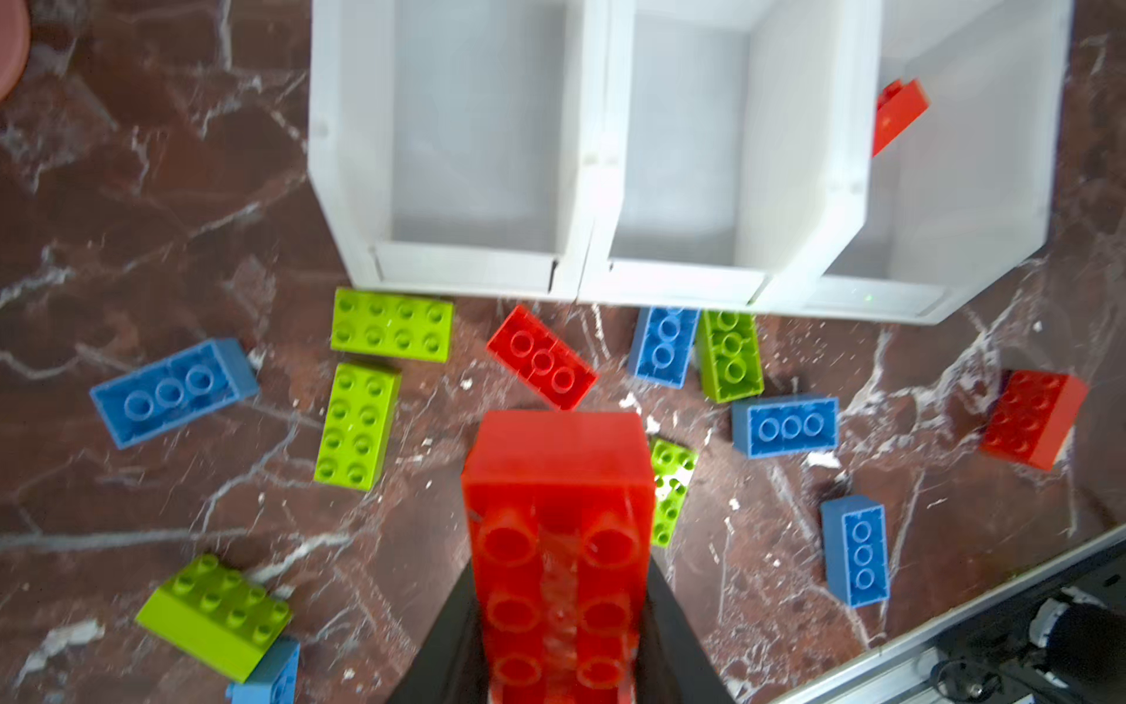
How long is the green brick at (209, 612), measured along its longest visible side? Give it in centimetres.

6.3 centimetres, roughly.

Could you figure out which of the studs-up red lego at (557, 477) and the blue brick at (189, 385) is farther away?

The blue brick is deeper.

